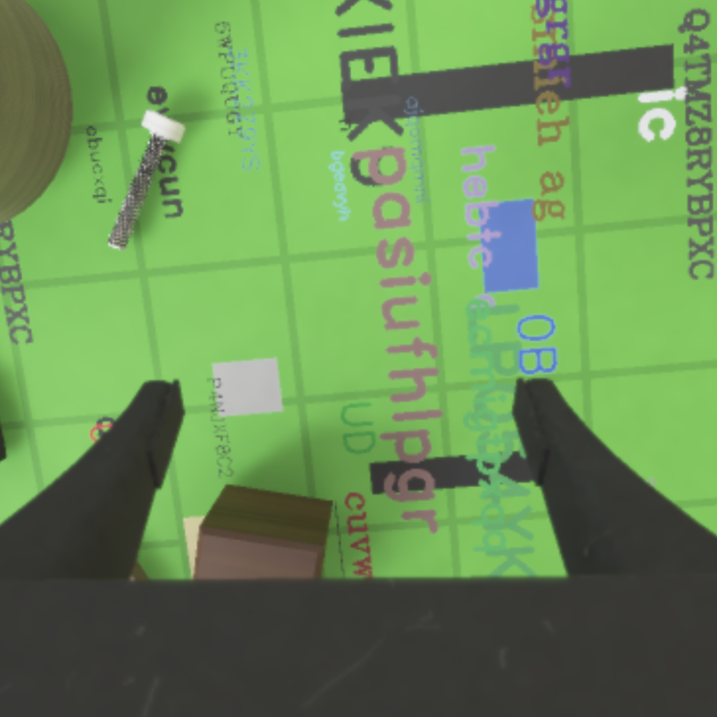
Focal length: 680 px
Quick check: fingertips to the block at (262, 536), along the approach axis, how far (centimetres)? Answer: About 1.3 centimetres.
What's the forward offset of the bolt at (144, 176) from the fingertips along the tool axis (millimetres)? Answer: 77 millimetres forward.
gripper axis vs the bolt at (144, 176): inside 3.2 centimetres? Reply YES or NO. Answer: NO
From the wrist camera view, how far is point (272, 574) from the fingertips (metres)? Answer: About 0.070 metres.
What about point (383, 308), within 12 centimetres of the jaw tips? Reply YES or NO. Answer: YES
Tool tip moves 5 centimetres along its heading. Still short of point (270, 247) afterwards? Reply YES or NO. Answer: YES
